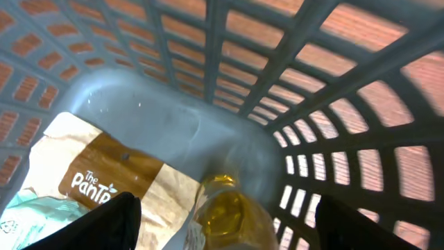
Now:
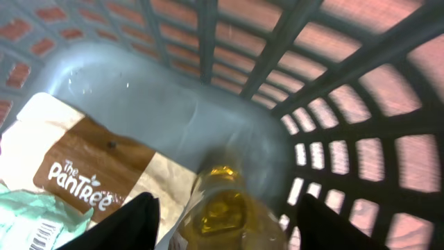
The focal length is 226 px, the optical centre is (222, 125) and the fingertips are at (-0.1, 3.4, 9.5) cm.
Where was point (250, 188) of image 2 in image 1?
[247, 193]
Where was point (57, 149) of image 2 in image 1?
[80, 161]
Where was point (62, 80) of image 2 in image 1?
[82, 100]
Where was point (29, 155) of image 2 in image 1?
[54, 166]
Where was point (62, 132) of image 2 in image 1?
[83, 146]
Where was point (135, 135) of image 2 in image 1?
[146, 148]
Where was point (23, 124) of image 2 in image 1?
[49, 139]
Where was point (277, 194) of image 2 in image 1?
[270, 198]
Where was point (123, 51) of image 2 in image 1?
[136, 75]
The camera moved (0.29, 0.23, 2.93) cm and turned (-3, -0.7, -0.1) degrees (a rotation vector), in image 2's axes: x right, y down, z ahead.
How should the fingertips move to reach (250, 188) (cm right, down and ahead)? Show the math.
In image 1: (247, 193)
Lens distortion: small
Corrected for the turn = (247, 193) rotated by (3, 0.7, 0.1) degrees = (249, 180)
Shift in y = 180 - 188 = -8 px, too small to triangulate
Depth: about 19.8 cm
Right of the camera = (x - centre x) * depth / focal length = (250 - 222) * 19.8 / 226 = 2.5 cm
Down from the camera = (y - centre y) * depth / focal length = (188 - 125) * 19.8 / 226 = 5.5 cm
Offset = (right, down, depth) - fingertips = (2.5, 5.5, 19.8) - (-0.1, 3.4, 9.5) = (2.6, 2.1, 10.3) cm
Between the fingers? no
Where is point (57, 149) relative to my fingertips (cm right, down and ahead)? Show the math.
In image 1: (80, 161)
Lens distortion: small
Corrected for the turn = (80, 161) rotated by (3, 0.7, 0.1) degrees = (85, 148)
Shift in x = 85 - 57 = 28 px
Pixels from centre = 85 - 222 = -137 px
Depth = (focal length * move right - pixels from centre * move ahead) / shift = (226 * 0.29 - (-137) * 2.93) / 28 = (65.54 - (-401.41)) / 28 = 466.95 / 28 = 16.7 cm
Right of the camera = (x - centre x) * depth / focal length = (57 - 222) * 16.7 / 226 = -12.2 cm
Down from the camera = (y - centre y) * depth / focal length = (149 - 125) * 16.7 / 226 = 1.8 cm
Offset = (right, down, depth) - fingertips = (-12.2, 1.8, 16.7) - (-0.1, 3.4, 9.5) = (-12.1, -1.6, 7.2) cm
Between the fingers? no
